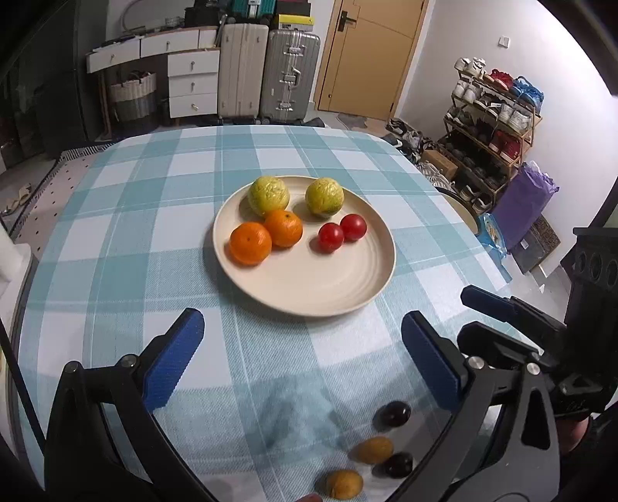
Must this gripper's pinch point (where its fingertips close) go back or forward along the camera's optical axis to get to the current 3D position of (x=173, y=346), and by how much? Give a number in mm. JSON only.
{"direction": "back", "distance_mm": 50}

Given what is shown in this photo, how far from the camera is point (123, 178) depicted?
328 millimetres

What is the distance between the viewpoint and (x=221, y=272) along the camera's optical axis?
9.95 inches

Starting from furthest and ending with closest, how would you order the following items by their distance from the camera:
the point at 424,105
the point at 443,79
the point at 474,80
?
1. the point at 424,105
2. the point at 443,79
3. the point at 474,80

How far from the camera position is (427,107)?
1971 mm

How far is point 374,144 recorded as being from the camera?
58.6 centimetres

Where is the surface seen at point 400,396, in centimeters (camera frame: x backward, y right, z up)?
(-18.7, 9.9, -15.4)

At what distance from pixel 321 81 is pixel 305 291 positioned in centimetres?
242.4

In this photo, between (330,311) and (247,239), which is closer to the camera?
(330,311)

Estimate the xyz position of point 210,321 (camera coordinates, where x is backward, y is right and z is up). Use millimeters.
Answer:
(-212, -91, -77)

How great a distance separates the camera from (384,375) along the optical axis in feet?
0.66

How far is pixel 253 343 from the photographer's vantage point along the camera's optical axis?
207 millimetres

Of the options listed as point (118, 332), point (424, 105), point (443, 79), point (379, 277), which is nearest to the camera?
point (118, 332)

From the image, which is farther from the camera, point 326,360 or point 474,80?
point 474,80

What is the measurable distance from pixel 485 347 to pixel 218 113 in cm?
191.2

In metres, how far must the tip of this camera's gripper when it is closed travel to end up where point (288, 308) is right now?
0.09

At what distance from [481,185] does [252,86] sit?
6.038 ft

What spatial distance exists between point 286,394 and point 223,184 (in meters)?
0.31

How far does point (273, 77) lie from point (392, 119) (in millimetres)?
1571

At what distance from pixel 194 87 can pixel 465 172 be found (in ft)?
6.97

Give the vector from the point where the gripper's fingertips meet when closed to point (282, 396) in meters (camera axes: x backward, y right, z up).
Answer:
(-0.046, -0.017, -0.102)

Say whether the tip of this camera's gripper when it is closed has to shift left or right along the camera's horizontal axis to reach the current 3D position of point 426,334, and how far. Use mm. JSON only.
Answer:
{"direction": "right", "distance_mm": 56}

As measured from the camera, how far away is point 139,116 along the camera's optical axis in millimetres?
1252

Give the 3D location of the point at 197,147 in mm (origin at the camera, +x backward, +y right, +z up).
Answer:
(-424, -216, 194)

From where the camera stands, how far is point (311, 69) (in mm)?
1408

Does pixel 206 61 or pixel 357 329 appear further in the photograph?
pixel 206 61

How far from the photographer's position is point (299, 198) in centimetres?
35.0
